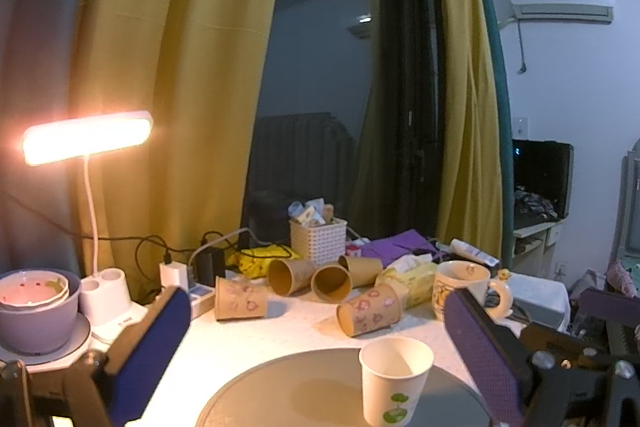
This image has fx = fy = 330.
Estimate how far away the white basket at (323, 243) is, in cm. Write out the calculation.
True span ≈ 11.9 cm
Opposite edges: (291, 243), (345, 240)
Span in the image = √((345 - 291)² + (243 - 240)²) = 54 px
Distance from the camera = focal length · true span / span in the image = 330 · 11.9 / 54 = 72.7 cm
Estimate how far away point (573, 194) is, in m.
1.678
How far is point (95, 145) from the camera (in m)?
0.294
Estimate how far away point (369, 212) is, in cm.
138.5
